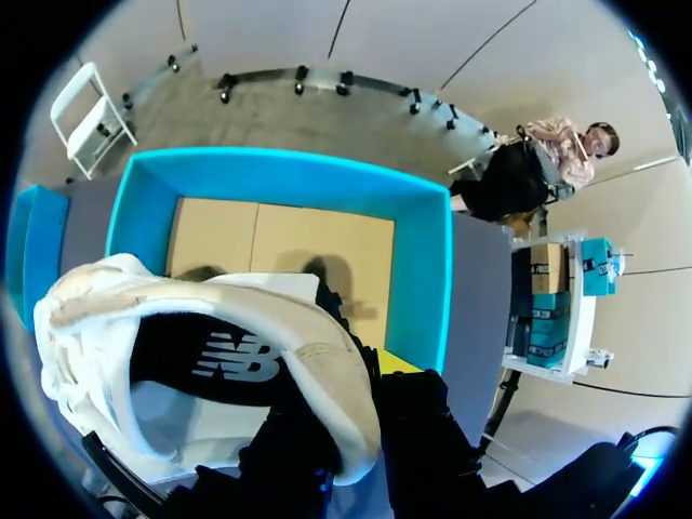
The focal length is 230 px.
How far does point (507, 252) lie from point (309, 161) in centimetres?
47.4

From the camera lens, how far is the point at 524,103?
106.2 centimetres

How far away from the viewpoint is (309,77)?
3.715 ft

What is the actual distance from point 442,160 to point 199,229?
1.55 m

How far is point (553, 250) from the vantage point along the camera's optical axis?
937mm

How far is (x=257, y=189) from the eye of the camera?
254 mm

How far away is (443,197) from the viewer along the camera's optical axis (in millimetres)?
232

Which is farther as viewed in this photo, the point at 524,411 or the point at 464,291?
the point at 524,411

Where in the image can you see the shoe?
(163, 325)

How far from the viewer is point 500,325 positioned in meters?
0.43

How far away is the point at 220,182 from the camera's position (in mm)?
225

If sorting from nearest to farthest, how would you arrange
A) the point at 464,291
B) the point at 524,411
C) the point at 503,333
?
the point at 464,291 < the point at 503,333 < the point at 524,411

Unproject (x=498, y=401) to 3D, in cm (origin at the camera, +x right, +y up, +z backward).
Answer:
(117.0, -115.4, -142.0)

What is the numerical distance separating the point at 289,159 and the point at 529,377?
80.17 inches

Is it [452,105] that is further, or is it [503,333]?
[452,105]

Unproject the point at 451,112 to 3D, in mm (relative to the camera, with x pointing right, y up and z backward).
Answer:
(754, 1282, -1483)

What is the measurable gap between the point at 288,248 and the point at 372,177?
0.523 ft

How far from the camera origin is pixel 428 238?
10.21 inches
